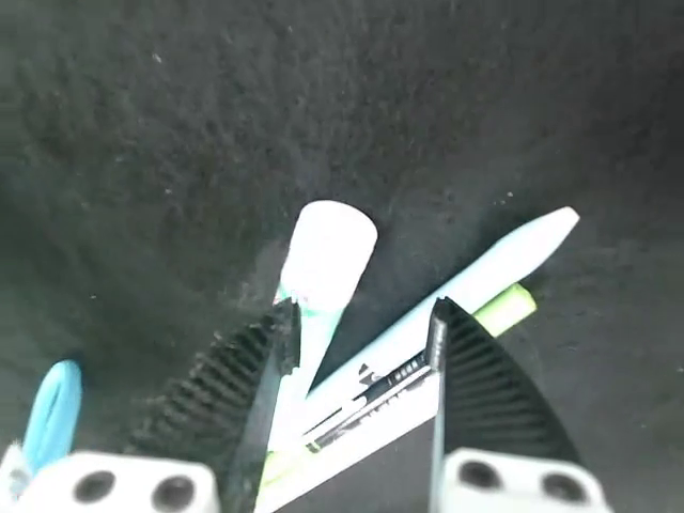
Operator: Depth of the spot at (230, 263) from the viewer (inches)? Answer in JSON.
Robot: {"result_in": 5.9}
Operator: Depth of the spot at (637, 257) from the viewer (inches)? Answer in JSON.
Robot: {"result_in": 5.6}
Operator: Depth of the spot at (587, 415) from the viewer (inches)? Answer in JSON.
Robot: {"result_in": 7.4}
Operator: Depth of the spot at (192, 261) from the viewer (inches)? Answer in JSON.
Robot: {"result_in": 5.9}
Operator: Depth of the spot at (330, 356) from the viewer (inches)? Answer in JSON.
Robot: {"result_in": 6.8}
